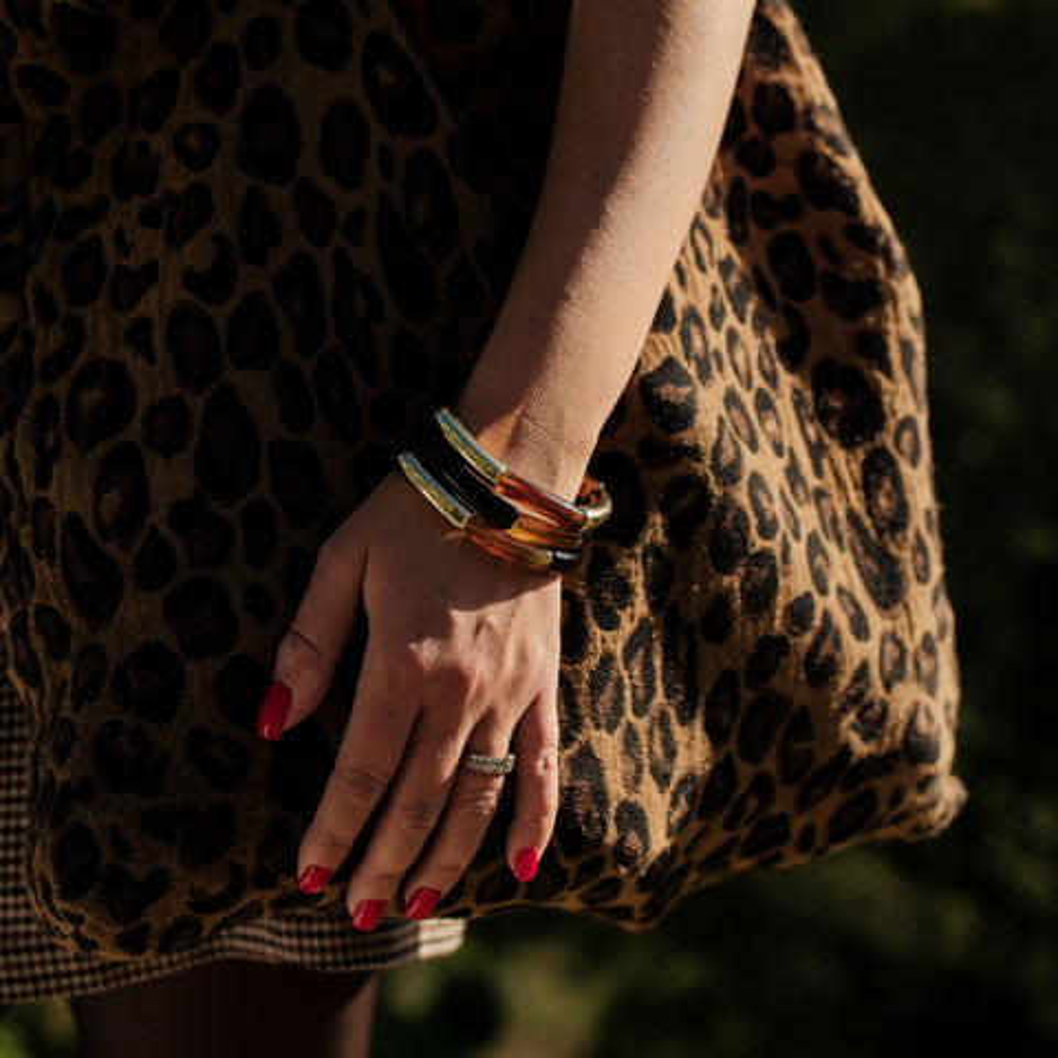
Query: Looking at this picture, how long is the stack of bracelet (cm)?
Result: 7.3 centimetres
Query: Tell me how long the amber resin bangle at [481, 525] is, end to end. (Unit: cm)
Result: 7.2 centimetres
